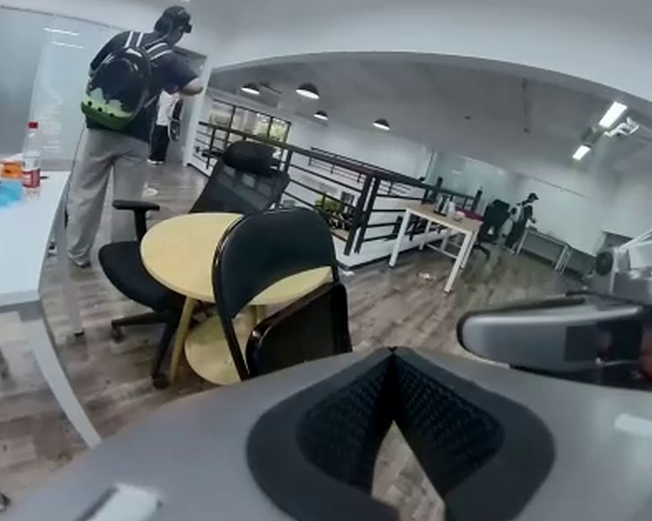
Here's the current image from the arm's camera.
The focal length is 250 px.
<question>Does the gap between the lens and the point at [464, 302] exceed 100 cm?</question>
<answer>yes</answer>
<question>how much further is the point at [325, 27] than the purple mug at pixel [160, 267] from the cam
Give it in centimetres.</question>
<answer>I don't see any purple mug in this image.</answer>
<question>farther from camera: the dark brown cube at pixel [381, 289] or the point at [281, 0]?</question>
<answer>This image doesn't seem to have a dark brown cube in it.</answer>
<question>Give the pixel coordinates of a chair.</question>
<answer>[275, 290]</answer>
